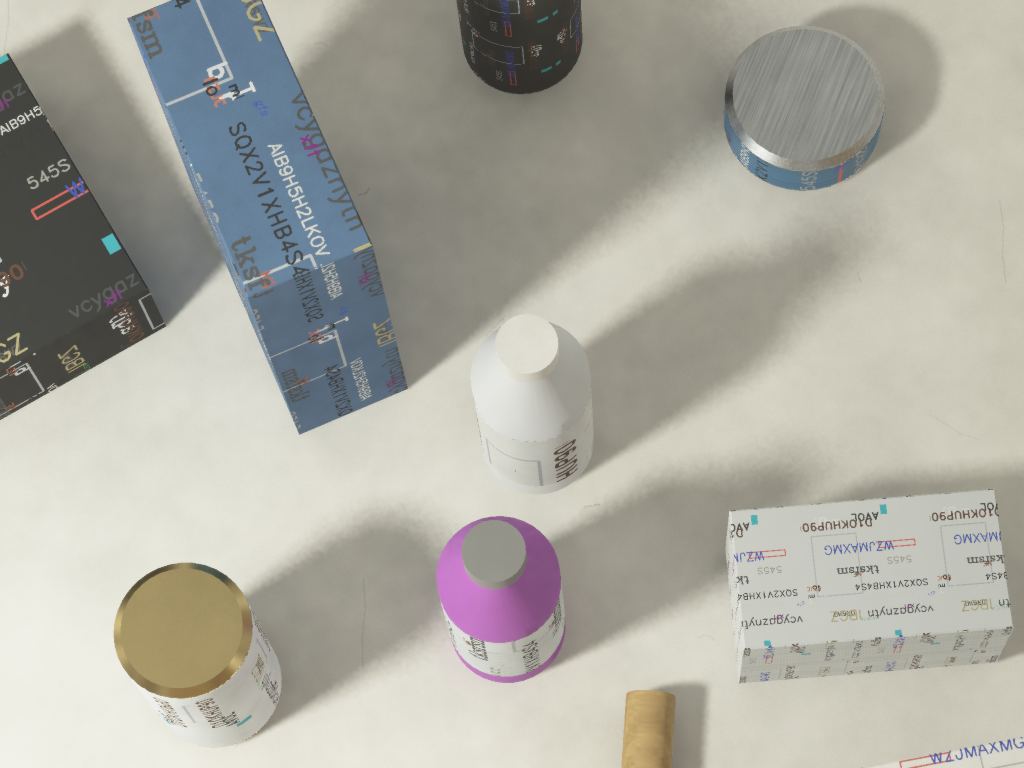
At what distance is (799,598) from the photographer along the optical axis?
4.443 ft

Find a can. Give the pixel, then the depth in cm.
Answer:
(198, 654), 130.9 cm

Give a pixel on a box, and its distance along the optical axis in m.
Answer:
(867, 585), 1.355 m

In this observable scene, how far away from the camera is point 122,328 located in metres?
1.464

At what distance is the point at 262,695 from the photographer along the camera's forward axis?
4.523 ft

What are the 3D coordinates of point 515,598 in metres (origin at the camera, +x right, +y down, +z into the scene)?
(0.002, 0.101, 1.314)

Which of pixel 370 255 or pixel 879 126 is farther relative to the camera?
pixel 879 126

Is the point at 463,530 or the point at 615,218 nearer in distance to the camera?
the point at 463,530

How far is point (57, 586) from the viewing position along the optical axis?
4.756 ft

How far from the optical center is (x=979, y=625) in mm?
1346

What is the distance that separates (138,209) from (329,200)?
256 mm

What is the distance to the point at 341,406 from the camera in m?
1.458

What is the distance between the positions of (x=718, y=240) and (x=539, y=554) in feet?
0.829

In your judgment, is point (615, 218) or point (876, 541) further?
point (615, 218)

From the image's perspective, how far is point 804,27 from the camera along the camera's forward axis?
1.498 m

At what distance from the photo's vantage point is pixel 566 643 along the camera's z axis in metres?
1.428

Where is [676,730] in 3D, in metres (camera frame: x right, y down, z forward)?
(0.083, 0.175, 1.411)

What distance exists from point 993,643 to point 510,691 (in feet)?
0.801

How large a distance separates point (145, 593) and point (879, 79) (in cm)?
48.3
